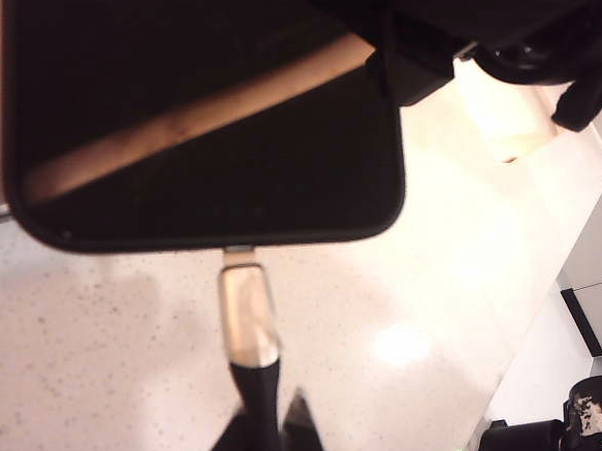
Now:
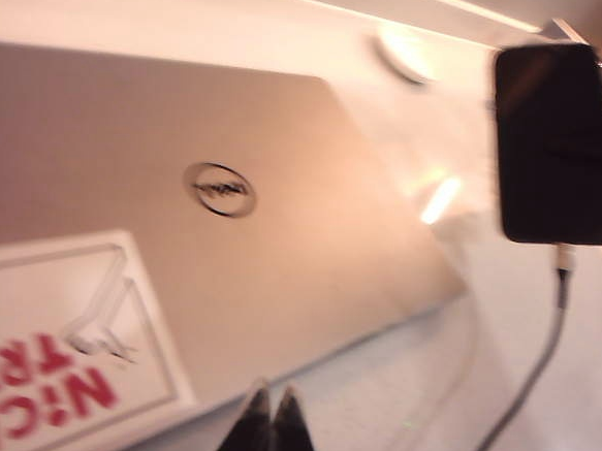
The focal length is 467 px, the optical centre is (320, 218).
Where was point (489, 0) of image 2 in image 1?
out of view
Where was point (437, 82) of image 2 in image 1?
out of view
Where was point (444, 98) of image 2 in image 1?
out of view
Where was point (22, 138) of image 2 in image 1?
out of view
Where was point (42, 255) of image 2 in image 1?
out of view
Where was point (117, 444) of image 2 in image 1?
out of view
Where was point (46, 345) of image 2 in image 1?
out of view
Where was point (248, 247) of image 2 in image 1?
out of view
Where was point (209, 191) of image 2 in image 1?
out of view
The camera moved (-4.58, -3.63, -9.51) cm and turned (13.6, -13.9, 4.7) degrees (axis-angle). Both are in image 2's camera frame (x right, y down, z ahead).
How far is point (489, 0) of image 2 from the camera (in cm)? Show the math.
In image 1: out of view, so can't triangulate
Depth by eye ~ 77.5 cm
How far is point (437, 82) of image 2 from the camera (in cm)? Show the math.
In image 1: out of view, so can't triangulate
Depth by eye ~ 62.7 cm
